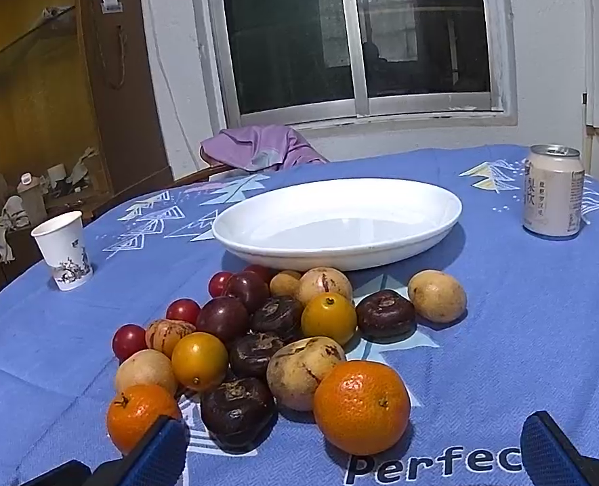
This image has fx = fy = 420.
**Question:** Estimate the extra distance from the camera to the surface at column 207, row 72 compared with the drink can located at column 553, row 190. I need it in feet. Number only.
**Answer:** 4.0

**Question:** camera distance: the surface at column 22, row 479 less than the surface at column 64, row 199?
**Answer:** Yep.

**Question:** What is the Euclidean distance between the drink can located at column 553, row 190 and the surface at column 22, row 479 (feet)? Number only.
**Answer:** 1.7

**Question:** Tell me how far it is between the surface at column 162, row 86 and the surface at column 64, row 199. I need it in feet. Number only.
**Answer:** 1.9

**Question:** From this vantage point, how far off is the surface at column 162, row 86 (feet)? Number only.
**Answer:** 5.2

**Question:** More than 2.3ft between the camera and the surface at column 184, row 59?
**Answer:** Yep.

